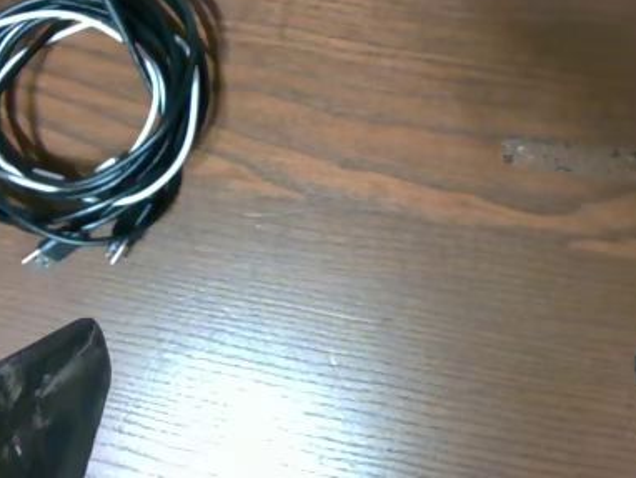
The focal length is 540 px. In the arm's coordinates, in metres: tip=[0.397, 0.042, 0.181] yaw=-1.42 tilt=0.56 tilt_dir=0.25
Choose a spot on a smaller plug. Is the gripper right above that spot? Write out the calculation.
Smaller plug: pixel (52, 252)
Going straight down, the gripper lands at: (386, 289)
Error right in the image ≈ -0.178 m
Error up in the image ≈ 0.017 m
Image right, in the arm's axes = (cos(yaw), sin(yaw)) = (cos(-1.42), sin(-1.42)) = (0.150, -0.989)
Image up, in the arm's axes = (-sin(yaw), cos(yaw)) = (0.989, 0.150)
Move = error right × image right + error up × image up = -0.178 × (0.150, -0.989) + 0.017 × (0.989, 0.150) = (-0.010, 0.179) m
Goal = tip + move = (0.397, 0.042) + (-0.010, 0.179) = (0.387, 0.221) m
Length of the move = √((-0.010)² + 0.179²) = 0.179 m
Lined up (within 0.02 m)? 0.179 ≥ 0.02, so no
